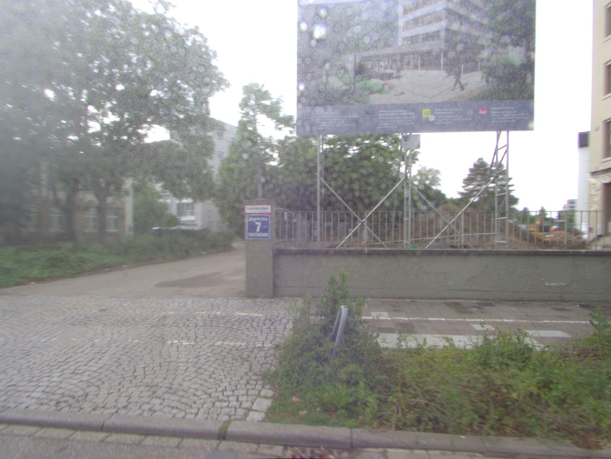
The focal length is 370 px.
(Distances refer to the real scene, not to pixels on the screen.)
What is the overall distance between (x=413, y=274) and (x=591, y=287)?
3320mm

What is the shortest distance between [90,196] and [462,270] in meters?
35.5

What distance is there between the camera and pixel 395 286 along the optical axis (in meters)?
7.67

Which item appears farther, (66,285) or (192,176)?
(192,176)

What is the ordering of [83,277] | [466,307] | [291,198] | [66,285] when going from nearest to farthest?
[466,307] < [66,285] < [83,277] < [291,198]

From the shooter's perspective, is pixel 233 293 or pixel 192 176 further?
pixel 192 176

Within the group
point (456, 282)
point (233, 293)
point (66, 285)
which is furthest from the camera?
point (66, 285)

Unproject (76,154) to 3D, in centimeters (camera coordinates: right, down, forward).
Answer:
(-889, -279, 1435)

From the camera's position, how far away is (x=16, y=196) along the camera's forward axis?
1860cm

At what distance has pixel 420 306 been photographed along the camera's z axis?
7143mm

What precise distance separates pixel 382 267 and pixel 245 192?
28.5 m

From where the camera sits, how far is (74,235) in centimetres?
2753

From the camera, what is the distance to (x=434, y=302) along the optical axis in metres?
7.44

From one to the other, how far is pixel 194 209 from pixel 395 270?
64403 millimetres

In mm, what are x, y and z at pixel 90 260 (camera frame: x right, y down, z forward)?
(-6911, 960, 11796)

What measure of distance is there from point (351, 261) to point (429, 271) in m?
1.56

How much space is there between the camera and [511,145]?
8.12 metres

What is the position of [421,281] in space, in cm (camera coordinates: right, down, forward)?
(233, 101, 762)

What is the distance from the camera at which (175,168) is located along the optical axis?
18162 millimetres

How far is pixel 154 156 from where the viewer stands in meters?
17.7

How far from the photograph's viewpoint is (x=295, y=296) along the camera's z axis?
7846 millimetres

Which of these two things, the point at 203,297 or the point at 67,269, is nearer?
the point at 203,297

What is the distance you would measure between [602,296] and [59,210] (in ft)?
123
